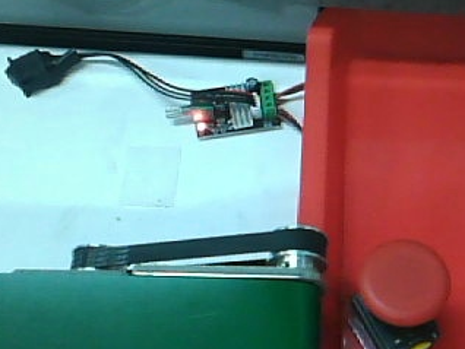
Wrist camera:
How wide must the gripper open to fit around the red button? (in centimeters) 3.5
